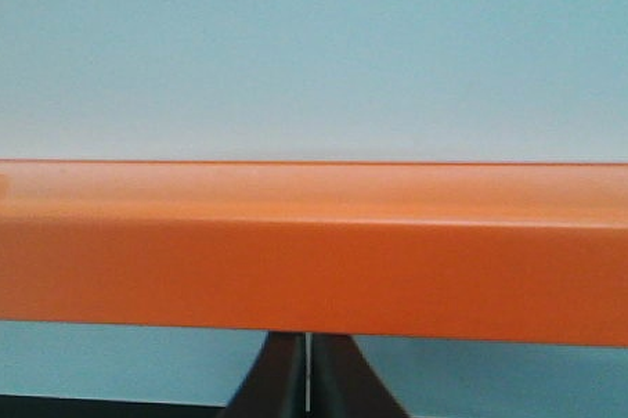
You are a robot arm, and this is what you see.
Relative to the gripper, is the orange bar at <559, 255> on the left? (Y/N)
N.
